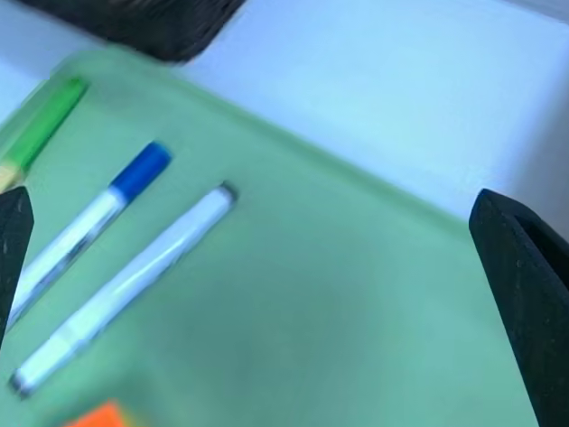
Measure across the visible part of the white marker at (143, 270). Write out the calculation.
Real size ≈ 15.0 cm
Endpoints: (15, 389), (231, 189)
Size in the image = √((231 − 15)² + (389 − 189)²) = 294 px
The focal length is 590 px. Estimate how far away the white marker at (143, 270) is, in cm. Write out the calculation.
Distance = focal length × real size ÷ size in the image = 590 × 15.0 ÷ 294 = 30.1 cm
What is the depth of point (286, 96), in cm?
36.5
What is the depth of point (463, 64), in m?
0.359
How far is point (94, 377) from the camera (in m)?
0.298
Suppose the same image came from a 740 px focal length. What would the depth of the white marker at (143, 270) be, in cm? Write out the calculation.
Distance = focal length × real size ÷ size in the image = 740 × 15.0 ÷ 294 = 37.8 cm
